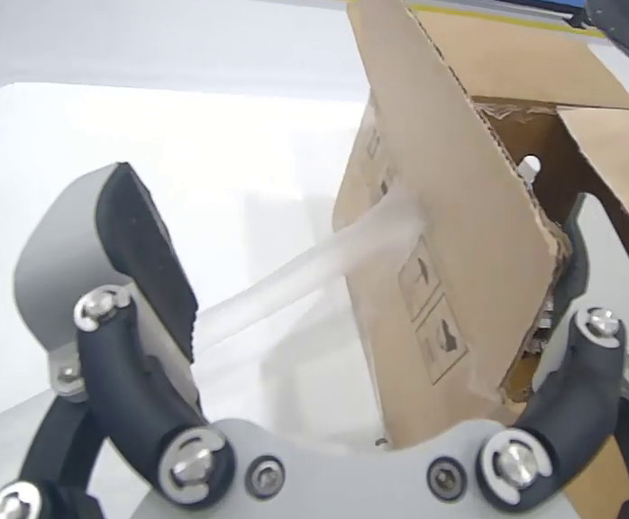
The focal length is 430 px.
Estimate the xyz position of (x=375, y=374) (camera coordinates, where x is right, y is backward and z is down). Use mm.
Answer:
(48, -352, 88)

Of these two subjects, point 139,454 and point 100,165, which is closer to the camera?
point 139,454

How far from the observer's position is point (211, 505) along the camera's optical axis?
0.066 meters

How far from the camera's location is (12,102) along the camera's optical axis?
46.6cm

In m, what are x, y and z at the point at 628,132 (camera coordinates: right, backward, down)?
(0.291, -0.357, -0.114)

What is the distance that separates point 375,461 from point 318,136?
19.28 inches

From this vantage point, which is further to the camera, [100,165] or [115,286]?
[100,165]

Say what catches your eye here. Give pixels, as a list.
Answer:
- translucent tape strip (272, 286)

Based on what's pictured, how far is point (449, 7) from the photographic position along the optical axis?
225.6 centimetres

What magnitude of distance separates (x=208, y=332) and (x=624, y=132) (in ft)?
1.332

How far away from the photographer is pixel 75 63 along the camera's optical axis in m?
1.490

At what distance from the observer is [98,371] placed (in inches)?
3.08

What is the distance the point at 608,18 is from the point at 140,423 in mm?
255

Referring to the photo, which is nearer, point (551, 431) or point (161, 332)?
point (551, 431)

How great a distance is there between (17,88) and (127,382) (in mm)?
547

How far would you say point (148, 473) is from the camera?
0.073 m

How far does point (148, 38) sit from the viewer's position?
65.33 inches

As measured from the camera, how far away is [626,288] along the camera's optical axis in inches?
3.50
